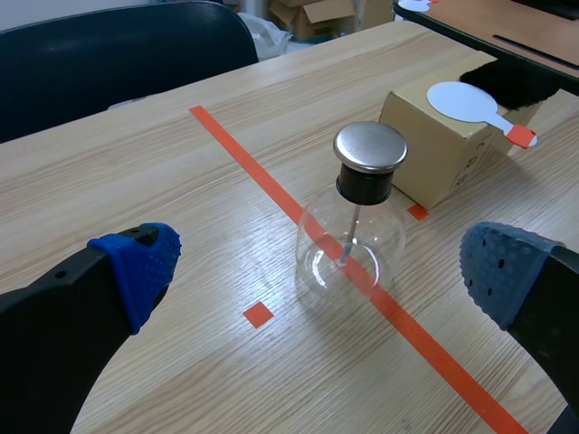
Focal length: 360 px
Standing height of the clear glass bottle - 15.3 cm
